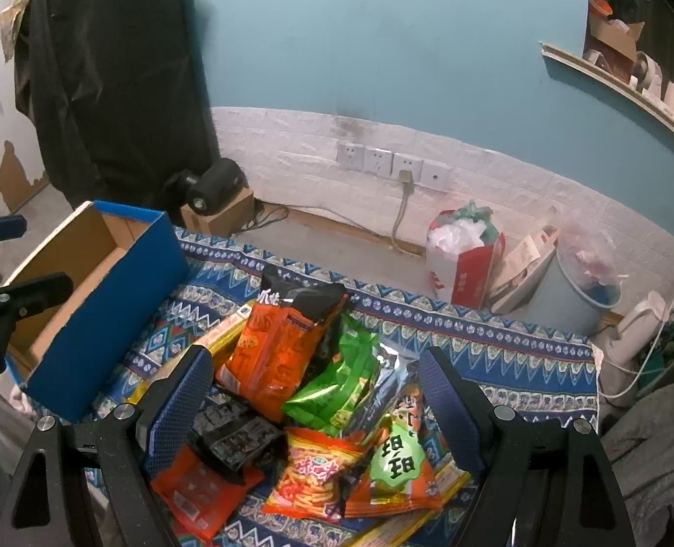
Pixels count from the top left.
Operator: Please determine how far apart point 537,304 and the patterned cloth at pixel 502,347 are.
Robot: 49.8 cm
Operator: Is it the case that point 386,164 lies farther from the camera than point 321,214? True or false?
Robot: false
